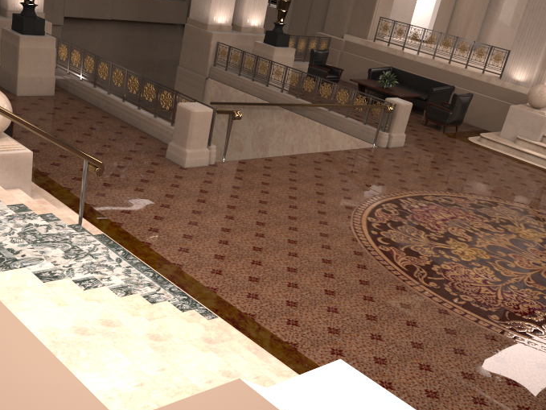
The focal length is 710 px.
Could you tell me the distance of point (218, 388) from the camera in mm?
3576

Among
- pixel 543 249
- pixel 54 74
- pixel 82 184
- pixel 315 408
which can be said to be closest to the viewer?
pixel 315 408

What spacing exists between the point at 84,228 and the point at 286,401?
139 inches

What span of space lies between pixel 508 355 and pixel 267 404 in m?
3.89

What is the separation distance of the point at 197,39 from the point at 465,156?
6.55 meters

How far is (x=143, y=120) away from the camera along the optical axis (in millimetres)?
11309

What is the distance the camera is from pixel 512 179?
13069 mm

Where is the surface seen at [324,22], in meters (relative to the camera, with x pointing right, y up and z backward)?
(1.37, 4.93, -20.24)

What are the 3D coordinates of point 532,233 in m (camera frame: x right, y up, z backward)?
(3.67, -0.42, -10.39)

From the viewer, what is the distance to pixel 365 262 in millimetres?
8134

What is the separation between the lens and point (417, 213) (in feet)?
33.4

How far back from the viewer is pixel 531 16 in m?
16.1

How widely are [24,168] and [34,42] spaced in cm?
557

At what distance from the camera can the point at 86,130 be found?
10758mm

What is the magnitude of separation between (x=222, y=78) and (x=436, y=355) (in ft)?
35.7

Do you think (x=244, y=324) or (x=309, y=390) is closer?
(x=309, y=390)

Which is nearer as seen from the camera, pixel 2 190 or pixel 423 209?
pixel 2 190

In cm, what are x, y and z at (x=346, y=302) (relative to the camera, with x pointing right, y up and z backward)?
(73, -97, -706)

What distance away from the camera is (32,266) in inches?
185

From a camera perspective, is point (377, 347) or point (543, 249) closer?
point (377, 347)

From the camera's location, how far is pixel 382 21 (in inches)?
767

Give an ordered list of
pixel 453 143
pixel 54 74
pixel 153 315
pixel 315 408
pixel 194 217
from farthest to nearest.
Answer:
pixel 453 143
pixel 54 74
pixel 194 217
pixel 153 315
pixel 315 408

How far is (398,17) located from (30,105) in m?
16.5
